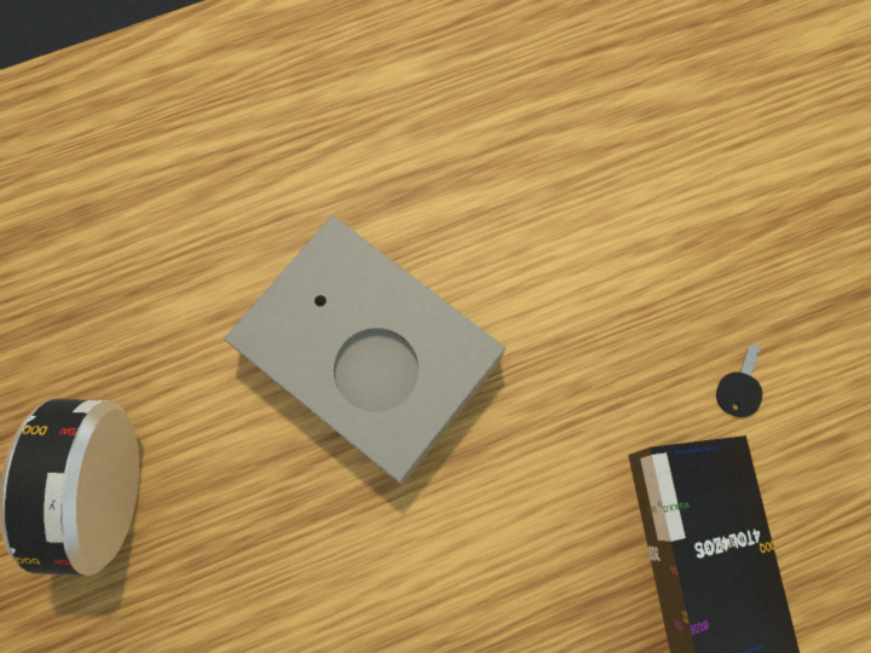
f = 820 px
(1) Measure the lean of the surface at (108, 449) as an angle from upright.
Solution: 0°.
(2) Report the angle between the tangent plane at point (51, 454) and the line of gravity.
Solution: 72°.
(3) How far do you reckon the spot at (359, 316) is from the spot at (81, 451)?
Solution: 14.9 centimeters.
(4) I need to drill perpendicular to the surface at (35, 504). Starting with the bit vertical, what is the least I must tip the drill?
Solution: 14°.
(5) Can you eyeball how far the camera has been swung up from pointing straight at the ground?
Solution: 13°.
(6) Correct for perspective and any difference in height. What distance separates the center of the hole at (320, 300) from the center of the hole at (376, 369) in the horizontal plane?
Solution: 4.8 centimeters.
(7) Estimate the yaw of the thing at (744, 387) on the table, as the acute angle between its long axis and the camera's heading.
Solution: 22°.
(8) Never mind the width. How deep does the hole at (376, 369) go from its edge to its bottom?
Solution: 0.8 centimeters.
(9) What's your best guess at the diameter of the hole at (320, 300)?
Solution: 0.6 centimeters.
